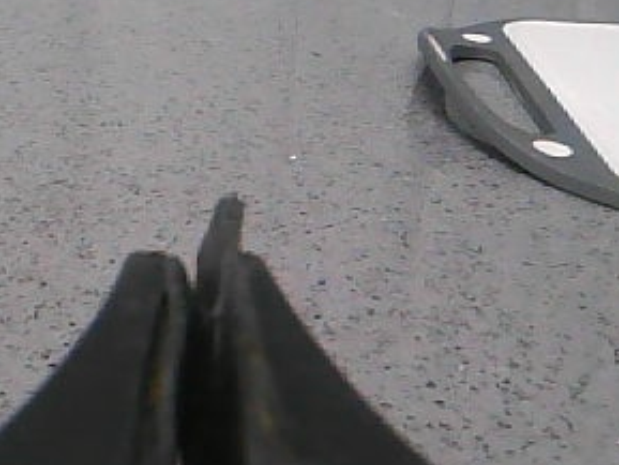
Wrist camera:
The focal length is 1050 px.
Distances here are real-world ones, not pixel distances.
est. distance pixel <118, 348> to pixel <33, 234>: 25.7 cm
pixel <118, 348> vs pixel <388, 226> farther: pixel <388, 226>
pixel <408, 243> depth from viewpoint: 36.5 cm
range to pixel <52, 457>: 7.7 cm
Distance (pixel <408, 243>, pixel <388, 226>): 1.3 cm
range pixel <448, 418> to pixel <91, 436>: 21.1 cm
